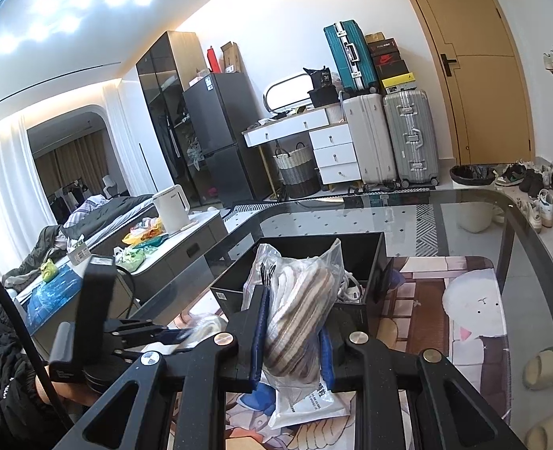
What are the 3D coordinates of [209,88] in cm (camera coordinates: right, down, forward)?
(-67.6, -133.7, 207.7)

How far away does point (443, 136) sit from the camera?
1714 millimetres

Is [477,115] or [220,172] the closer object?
[477,115]

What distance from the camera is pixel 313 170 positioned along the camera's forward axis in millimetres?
2191

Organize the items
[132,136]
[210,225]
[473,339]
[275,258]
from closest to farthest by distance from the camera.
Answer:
[275,258] < [473,339] < [210,225] < [132,136]

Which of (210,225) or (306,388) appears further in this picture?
(210,225)

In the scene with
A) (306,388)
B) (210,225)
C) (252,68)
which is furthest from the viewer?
(252,68)

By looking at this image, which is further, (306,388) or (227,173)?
(227,173)

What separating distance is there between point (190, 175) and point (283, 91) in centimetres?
157.0

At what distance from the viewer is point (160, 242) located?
1.12 metres

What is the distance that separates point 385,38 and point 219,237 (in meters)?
1.98

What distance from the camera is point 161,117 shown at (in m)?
2.70

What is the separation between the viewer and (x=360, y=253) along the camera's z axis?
286mm

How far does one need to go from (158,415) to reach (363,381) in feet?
0.20

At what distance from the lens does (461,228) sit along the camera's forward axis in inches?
13.55

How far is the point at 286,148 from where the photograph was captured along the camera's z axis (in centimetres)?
245.7

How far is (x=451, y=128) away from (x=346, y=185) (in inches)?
45.18

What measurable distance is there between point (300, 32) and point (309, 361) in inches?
102.36

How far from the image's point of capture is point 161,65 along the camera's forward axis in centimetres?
228.1

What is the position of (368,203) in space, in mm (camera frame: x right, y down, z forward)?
(222, -52, 566)

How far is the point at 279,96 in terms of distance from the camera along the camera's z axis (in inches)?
87.79

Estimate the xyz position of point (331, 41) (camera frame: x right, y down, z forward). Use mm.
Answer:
(398, -1404, 1447)

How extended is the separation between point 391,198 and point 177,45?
2.94 metres
